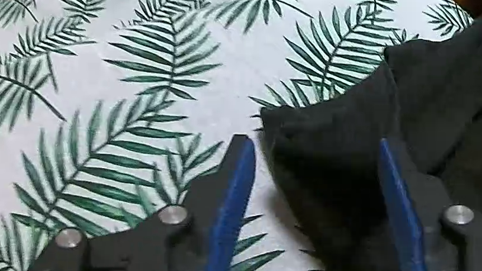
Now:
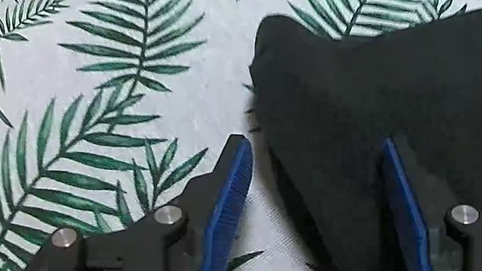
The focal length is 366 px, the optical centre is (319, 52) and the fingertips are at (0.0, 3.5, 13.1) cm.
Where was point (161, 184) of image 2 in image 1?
[188, 165]
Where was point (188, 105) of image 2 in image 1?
[207, 110]
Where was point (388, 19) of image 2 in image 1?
[362, 51]
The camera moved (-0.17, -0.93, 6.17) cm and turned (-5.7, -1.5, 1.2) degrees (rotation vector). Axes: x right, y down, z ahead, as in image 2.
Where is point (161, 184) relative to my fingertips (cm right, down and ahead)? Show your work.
Same point in image 1: (188, 165)
Lens distortion: large, but it mostly cancels out here
Without the rotation = (188, 165) rotated by (5.7, 1.5, -1.2) degrees = (204, 128)
Parallax in y = 128 - 184 = -56 px
Pixels from centre = 128 - 52 = 76 px
Depth = (focal length * move down - pixels from centre * move ahead) / parallax = (366 * (-0.93) - 76 * 6.17) / (-56) = (-340.38 - 468.92) / (-56) = -809.3 / (-56) = 14.5 cm
Right of the camera: about -7.0 cm
Down from the camera: about 5.9 cm
Offset = (right, down, depth) - fingertips = (-7.0, 5.9, 14.5) - (0.0, 3.5, 13.1) = (-7.0, 2.4, 1.4) cm
Between the fingers? no
